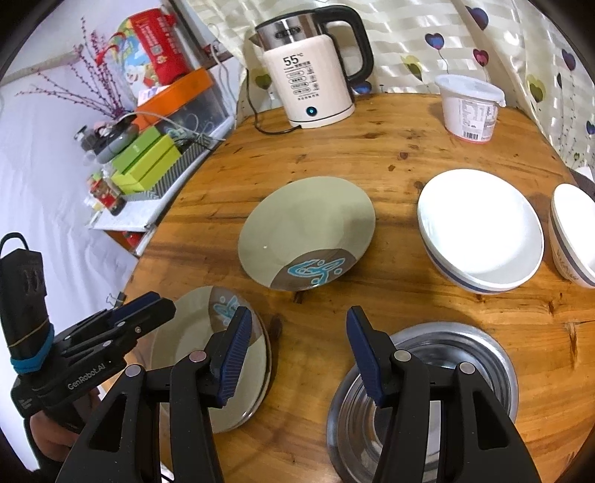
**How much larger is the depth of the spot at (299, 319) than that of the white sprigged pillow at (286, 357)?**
no white sprigged pillow in view

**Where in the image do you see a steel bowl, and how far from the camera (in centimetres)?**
(480, 356), 10.1 cm

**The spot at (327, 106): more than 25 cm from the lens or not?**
yes

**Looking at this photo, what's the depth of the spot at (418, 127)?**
about 30.3 cm

